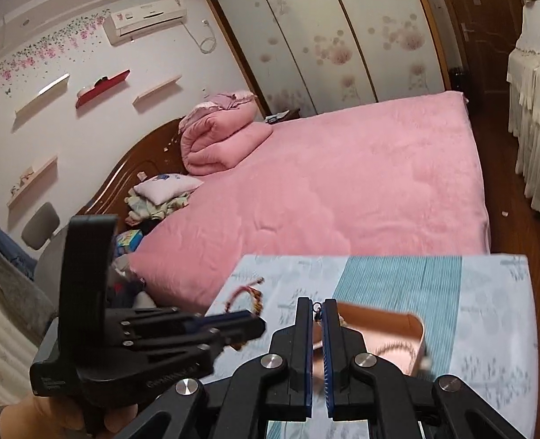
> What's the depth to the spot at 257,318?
0.204 m.
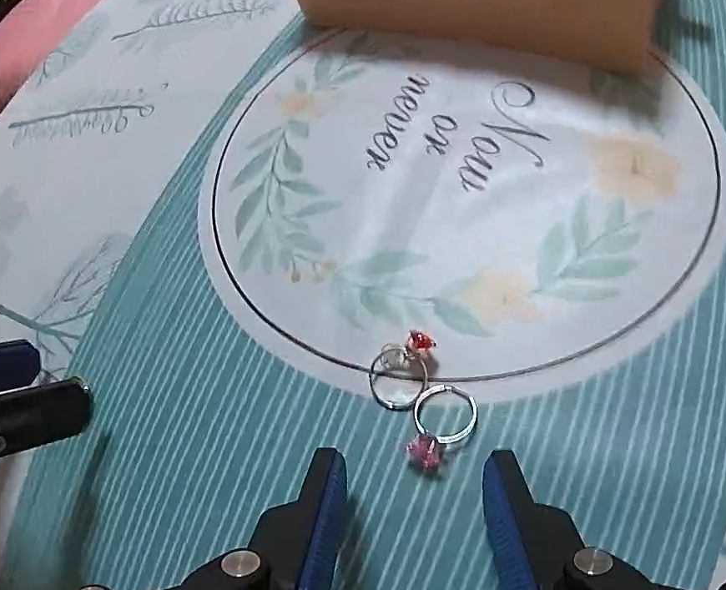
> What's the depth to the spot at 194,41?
0.277 m.
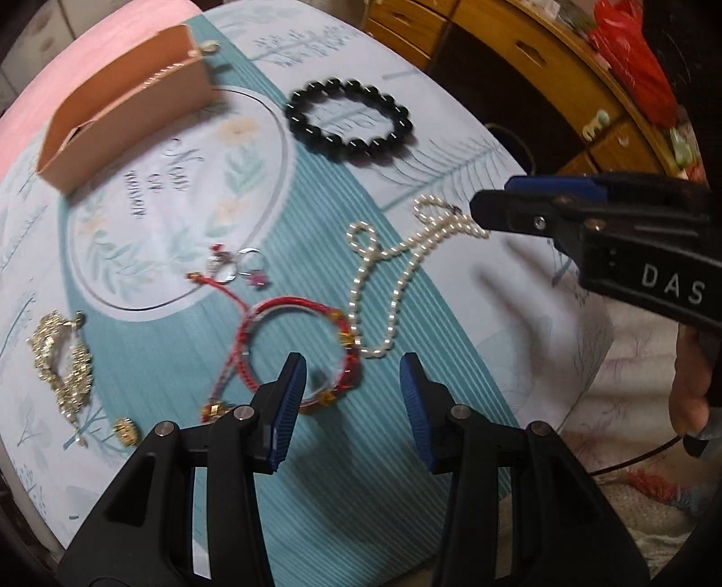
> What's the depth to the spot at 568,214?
0.068 m.
